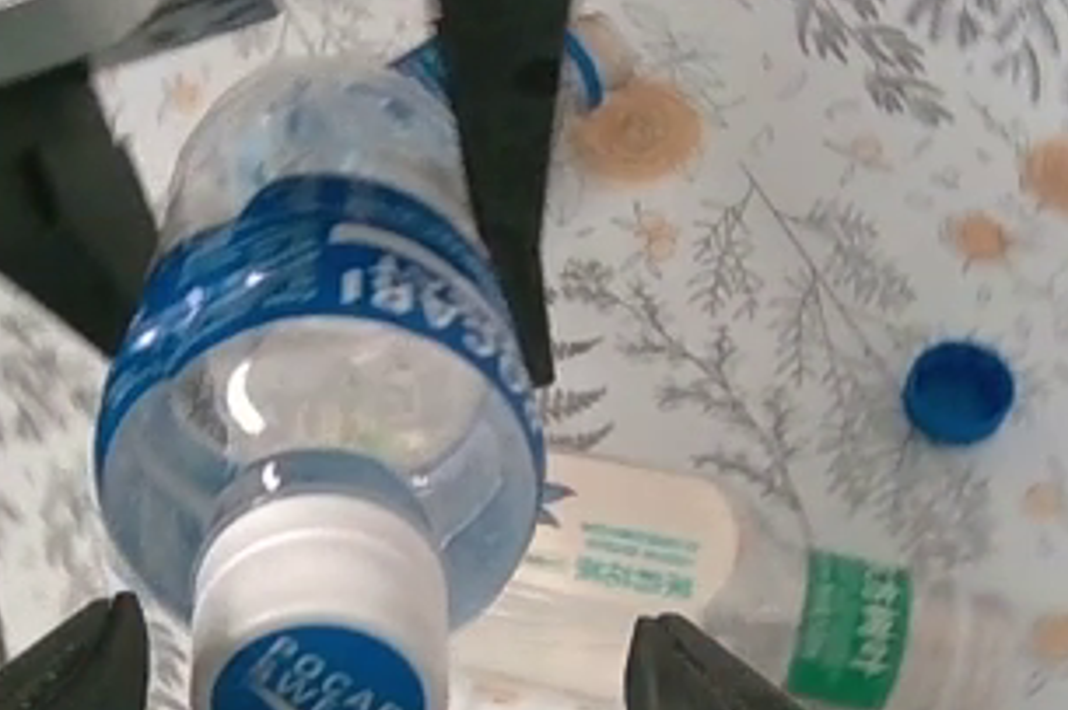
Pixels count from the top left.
If you flipped this picture across its horizontal axis, on which side of the blue logo would the blue cap located at (961,389) be: right or left? Answer in JSON.
=> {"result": "right"}
In the camera image, is it false that the blue cap located at (961,389) isn't on the blue logo's right? Answer in JSON.
=> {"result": "yes"}
If the blue cap located at (961,389) gets picked up only if it is not farther from the camera than the blue logo, does the blue cap located at (961,389) get picked up? Answer in JSON.
=> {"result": "no"}
Of the wider bottle located at (677,575) and the blue logo, is the blue logo the one that isn't nearer the camera? Answer in JSON.
=> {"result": "no"}
